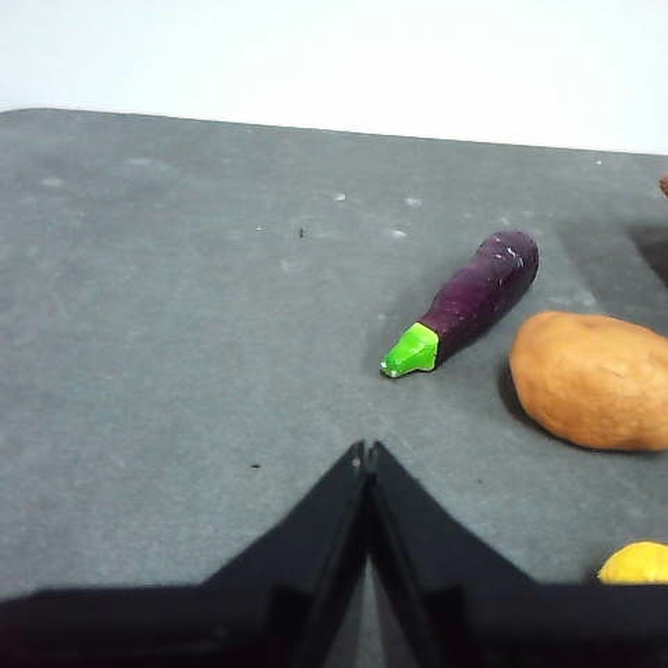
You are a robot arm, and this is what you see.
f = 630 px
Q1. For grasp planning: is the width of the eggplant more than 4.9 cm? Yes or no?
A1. No

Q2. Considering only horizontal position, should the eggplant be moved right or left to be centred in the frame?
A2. Left

